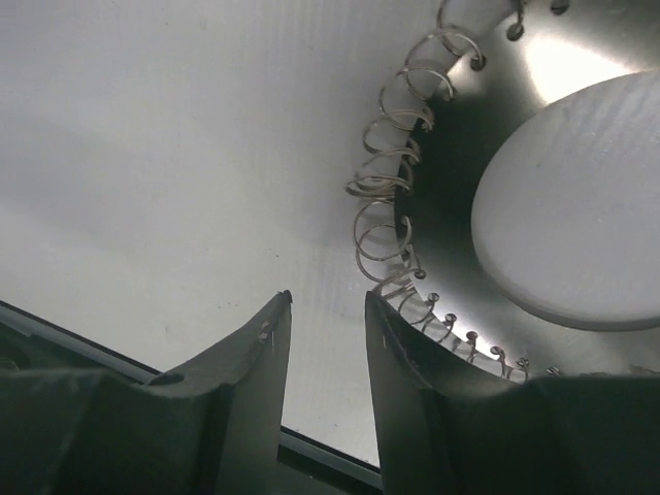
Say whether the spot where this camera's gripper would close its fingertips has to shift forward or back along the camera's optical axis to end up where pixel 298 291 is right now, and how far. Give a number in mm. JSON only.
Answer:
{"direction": "forward", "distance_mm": 37}

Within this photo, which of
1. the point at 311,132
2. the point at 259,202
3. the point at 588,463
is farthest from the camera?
the point at 259,202

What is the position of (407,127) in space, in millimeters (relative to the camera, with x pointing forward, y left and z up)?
(133, -25, 42)

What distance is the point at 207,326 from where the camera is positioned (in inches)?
8.73

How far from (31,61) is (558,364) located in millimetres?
254

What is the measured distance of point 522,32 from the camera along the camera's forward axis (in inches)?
4.33

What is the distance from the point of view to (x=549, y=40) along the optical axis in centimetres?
10.9

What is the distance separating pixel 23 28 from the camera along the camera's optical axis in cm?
16.5

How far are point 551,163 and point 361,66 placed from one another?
0.220 feet

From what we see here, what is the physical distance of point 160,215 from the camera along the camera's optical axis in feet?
0.629

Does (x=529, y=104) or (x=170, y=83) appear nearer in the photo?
(x=529, y=104)

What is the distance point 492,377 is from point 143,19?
6.41 inches

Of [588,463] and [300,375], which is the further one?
[300,375]

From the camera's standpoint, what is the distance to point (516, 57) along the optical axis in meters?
0.113

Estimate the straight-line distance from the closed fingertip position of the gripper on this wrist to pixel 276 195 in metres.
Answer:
0.048

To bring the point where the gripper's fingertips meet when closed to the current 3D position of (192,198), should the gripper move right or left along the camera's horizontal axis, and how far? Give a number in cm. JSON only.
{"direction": "left", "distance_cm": 6.1}

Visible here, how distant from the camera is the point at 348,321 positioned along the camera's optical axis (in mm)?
185

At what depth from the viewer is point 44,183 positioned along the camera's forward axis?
0.209 metres

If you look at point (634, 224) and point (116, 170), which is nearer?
point (634, 224)

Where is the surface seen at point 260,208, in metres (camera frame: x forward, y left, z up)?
(0.170, 0.030, 0.019)

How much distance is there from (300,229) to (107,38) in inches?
4.13

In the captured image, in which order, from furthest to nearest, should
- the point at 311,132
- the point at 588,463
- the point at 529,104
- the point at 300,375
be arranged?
1. the point at 300,375
2. the point at 311,132
3. the point at 529,104
4. the point at 588,463

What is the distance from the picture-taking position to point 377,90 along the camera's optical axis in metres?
0.131

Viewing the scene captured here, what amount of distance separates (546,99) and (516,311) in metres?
0.077

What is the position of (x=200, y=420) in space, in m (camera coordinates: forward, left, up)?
(0.049, 0.016, -0.021)

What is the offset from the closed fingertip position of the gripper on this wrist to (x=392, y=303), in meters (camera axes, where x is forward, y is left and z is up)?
(0.021, -0.027, -0.004)

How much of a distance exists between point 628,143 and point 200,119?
0.477 feet
